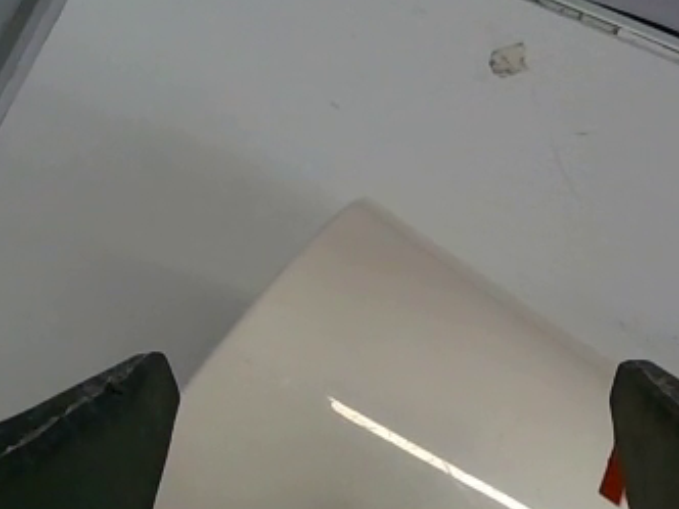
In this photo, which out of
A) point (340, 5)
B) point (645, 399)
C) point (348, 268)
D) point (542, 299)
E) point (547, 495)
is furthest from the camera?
point (340, 5)

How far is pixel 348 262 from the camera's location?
0.752ft

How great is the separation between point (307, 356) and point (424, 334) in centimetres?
3.4

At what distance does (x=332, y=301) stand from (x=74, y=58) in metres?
0.338

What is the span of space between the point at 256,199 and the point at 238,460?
11.74 inches

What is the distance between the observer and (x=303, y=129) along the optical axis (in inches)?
19.57

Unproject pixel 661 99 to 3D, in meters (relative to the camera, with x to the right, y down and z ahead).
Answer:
(0.223, -0.108, 0.540)

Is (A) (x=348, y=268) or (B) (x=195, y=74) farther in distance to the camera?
(B) (x=195, y=74)

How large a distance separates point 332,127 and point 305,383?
31.7cm

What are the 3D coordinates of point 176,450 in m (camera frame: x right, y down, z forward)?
(-0.038, 0.047, 0.193)

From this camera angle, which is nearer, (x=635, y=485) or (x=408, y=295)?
(x=635, y=485)

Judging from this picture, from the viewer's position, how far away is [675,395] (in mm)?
114

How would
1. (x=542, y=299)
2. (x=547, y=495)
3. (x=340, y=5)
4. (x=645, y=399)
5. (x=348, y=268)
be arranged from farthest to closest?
(x=340, y=5) > (x=542, y=299) > (x=348, y=268) > (x=547, y=495) > (x=645, y=399)

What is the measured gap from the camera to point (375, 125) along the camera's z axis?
19.86 inches

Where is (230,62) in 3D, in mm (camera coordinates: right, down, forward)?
(-66, -117, 504)

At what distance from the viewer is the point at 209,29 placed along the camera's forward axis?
50.9 centimetres

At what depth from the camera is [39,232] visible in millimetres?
457

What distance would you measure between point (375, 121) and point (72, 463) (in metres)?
0.412

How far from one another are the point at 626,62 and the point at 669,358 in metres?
0.208

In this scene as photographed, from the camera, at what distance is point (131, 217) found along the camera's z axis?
467 millimetres

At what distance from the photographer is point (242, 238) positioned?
0.471 meters

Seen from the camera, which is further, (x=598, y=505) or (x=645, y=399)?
(x=598, y=505)

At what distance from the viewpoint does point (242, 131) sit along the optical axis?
19.34 inches
